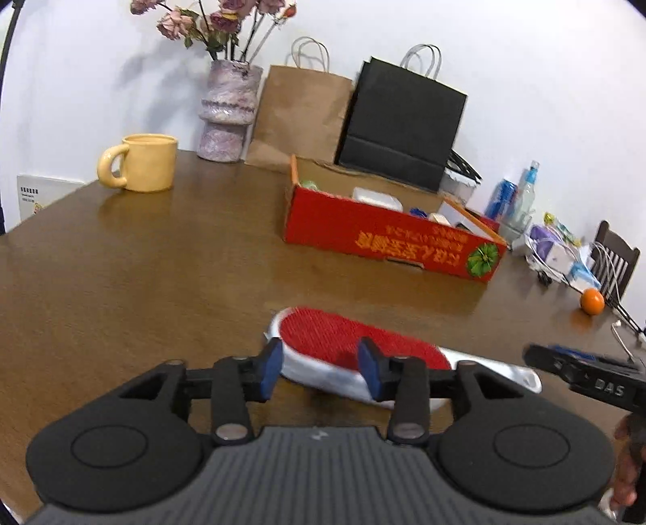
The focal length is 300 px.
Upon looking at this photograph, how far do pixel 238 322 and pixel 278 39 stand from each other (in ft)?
2.33

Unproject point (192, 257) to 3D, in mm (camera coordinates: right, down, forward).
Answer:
(-127, -12, 278)

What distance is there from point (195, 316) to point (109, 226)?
18.7 cm

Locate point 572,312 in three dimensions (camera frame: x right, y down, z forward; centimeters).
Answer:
(49.9, 8.4, 44.1)

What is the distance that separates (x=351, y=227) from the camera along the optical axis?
1.151 ft

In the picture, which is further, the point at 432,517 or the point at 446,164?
the point at 446,164

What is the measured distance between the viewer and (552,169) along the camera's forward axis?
741 millimetres

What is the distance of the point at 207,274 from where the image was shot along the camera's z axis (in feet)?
0.85

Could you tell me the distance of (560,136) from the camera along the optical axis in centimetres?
68.3

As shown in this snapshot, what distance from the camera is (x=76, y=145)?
0.66m

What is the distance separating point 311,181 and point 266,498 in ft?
1.73

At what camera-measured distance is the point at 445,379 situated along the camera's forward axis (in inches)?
3.75

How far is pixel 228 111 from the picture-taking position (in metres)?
0.57

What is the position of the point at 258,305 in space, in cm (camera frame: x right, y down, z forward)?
(-5.2, 2.9, 24.3)

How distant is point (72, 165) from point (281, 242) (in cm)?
89.6

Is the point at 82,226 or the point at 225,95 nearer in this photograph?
the point at 82,226

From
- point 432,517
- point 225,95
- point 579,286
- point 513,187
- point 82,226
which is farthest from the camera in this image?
point 513,187

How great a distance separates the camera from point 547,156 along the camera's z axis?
2.367 ft

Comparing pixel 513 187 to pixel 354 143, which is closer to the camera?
pixel 354 143

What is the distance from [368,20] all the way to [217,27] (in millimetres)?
380

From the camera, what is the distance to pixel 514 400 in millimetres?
62

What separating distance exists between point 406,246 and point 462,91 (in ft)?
1.96

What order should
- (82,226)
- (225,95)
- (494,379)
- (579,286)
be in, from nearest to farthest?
1. (494,379)
2. (82,226)
3. (225,95)
4. (579,286)
